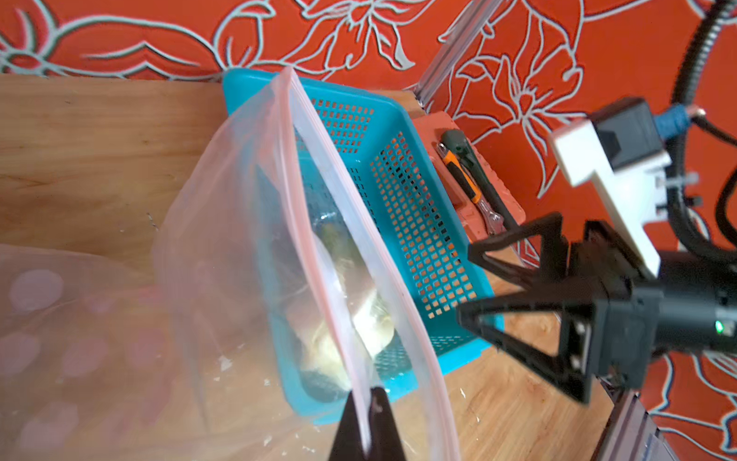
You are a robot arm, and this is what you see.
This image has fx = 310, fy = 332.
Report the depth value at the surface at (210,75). The surface at (210,75) sits about 46.5 centimetres away.
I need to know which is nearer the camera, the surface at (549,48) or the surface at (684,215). That's the surface at (684,215).
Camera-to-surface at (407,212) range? Estimated at 48.2 centimetres.
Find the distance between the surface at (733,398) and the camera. I'd say 50.2 centimetres.
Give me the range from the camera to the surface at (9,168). Close to 29.0 centimetres.
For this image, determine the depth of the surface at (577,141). The camera is 17.9 centimetres from the surface at (577,141).
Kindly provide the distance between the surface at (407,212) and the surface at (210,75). Somewhere around 35.5 centimetres.
